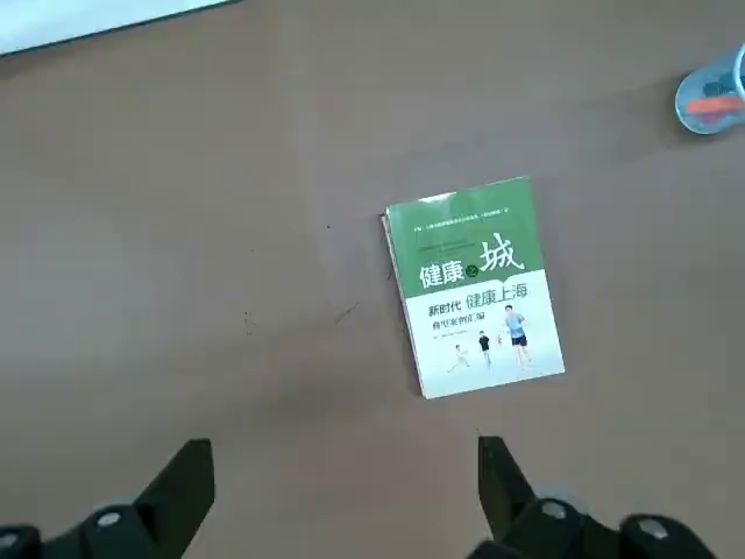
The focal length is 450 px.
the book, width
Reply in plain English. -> I'd estimate 175mm.
